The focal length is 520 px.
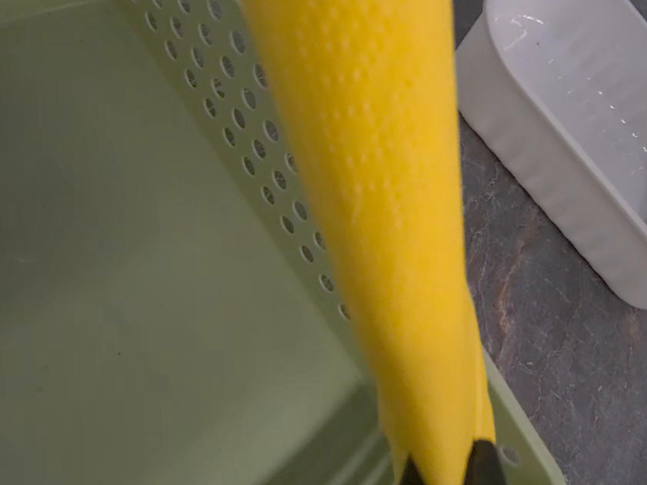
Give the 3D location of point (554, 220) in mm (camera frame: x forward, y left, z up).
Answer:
(316, -152, 13)

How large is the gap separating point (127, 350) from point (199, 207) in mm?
59

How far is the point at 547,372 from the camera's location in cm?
29.2

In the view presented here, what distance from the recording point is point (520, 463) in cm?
18.8

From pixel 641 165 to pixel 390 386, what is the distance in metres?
0.407

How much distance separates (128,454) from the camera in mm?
218

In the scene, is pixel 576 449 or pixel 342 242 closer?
pixel 342 242

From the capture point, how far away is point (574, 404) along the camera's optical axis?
292mm

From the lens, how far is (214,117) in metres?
0.241

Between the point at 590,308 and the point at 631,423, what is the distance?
0.229ft

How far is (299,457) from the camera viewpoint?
233mm

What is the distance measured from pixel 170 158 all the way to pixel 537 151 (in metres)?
0.195

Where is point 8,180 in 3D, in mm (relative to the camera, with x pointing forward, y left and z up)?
(230, 114, 24)

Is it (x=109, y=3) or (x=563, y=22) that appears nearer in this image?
(x=109, y=3)

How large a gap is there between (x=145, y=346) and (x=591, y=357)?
0.249 metres

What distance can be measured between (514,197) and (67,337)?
243mm

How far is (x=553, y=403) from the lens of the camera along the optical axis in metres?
0.287

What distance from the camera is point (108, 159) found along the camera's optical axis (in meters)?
0.241

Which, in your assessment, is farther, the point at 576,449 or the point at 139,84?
the point at 576,449

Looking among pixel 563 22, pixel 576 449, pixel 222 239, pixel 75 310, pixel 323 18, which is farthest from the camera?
pixel 563 22

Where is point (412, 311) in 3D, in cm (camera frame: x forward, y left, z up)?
(6.4, -1.1, -0.8)

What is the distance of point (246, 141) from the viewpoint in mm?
231

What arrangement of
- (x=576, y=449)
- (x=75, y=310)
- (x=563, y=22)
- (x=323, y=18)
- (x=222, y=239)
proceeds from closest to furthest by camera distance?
(x=323, y=18) < (x=75, y=310) < (x=222, y=239) < (x=576, y=449) < (x=563, y=22)
